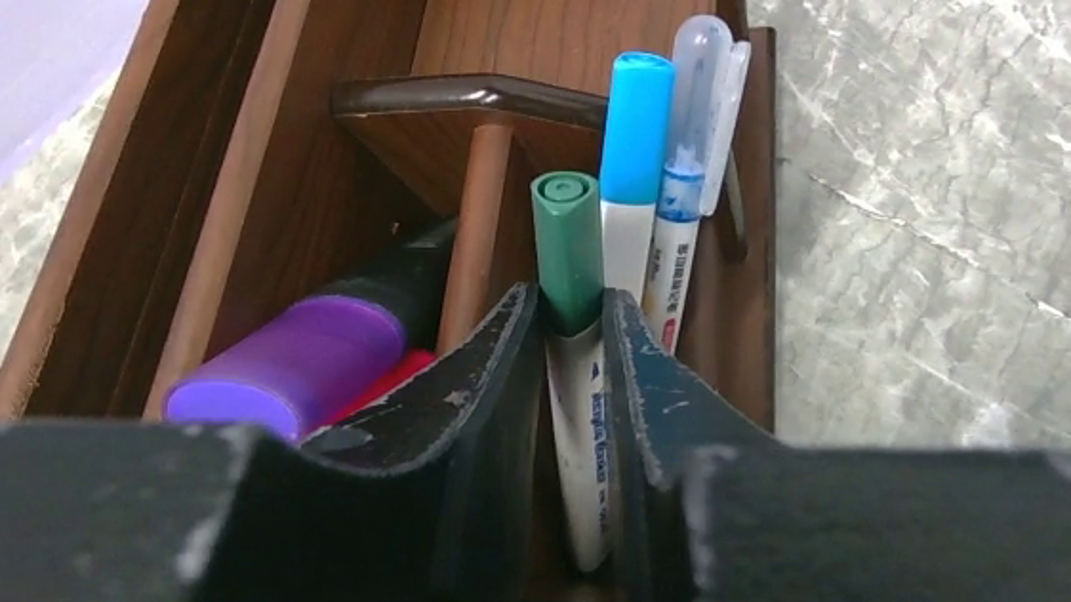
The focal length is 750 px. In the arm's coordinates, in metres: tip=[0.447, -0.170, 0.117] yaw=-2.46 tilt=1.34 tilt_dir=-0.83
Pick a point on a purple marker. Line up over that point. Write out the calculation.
Purple marker: pixel (298, 368)
Spot straight below the gripper: (573, 304)
Gap right in the picture ≈ -0.041 m
Gap up in the picture ≈ -0.018 m
Picture right, in the arm's axes = (cos(yaw), sin(yaw)) = (cos(-2.46), sin(-2.46)) = (-0.777, -0.630)
Picture up, in the arm's axes = (-sin(yaw), cos(yaw)) = (0.630, -0.777)
Move = gap right × picture right + gap up × picture up = -0.041 × (-0.777, -0.630) + (-0.018) × (0.630, -0.777) = (0.021, 0.040) m
Target = tip + move = (0.447, -0.170) + (0.021, 0.040) = (0.468, -0.130) m
Distance to move = √(0.021² + 0.040²) = 0.045 m
Lined up before the move (within 0.02 m)? 0.045 ≥ 0.02, so no
